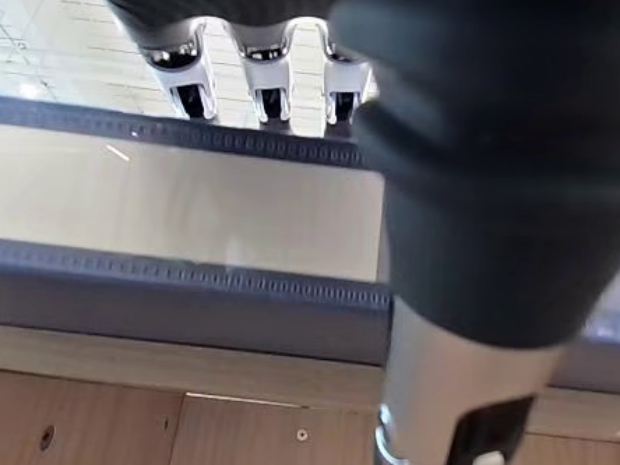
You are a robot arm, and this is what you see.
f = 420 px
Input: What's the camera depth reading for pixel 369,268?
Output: approximately 9.8 cm
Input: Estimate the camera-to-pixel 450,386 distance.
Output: approximately 6.6 cm
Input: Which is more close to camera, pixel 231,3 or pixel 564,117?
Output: pixel 564,117
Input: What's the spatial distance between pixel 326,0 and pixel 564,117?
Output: approximately 5.7 cm
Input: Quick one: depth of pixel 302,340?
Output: approximately 13.5 cm
